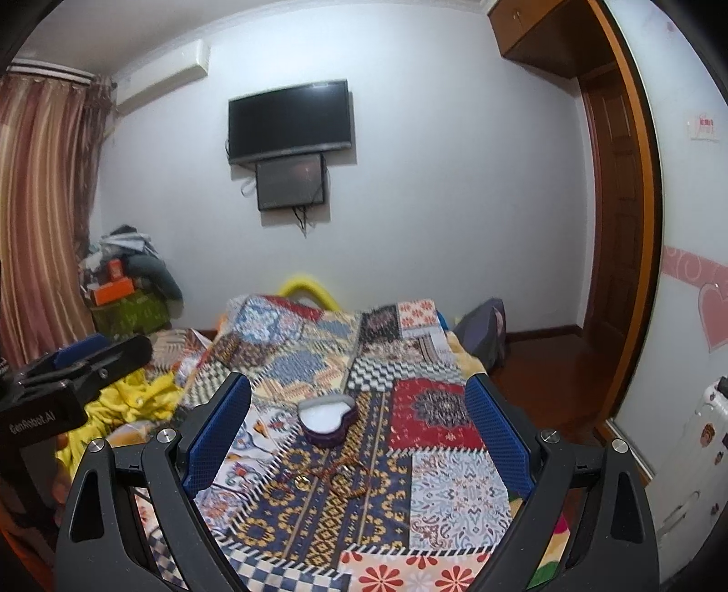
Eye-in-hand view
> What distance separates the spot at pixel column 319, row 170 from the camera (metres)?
1.39 m
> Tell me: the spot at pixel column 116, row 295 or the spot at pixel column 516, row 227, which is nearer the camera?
the spot at pixel column 116, row 295
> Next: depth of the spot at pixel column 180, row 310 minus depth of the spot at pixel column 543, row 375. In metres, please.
0.37 m
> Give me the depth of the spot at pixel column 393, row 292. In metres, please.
1.66 m
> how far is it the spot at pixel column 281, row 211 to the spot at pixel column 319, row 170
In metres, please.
0.33 m
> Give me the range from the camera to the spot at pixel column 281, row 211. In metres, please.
1.53 m
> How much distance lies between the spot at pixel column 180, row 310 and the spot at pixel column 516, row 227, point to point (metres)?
2.32 m
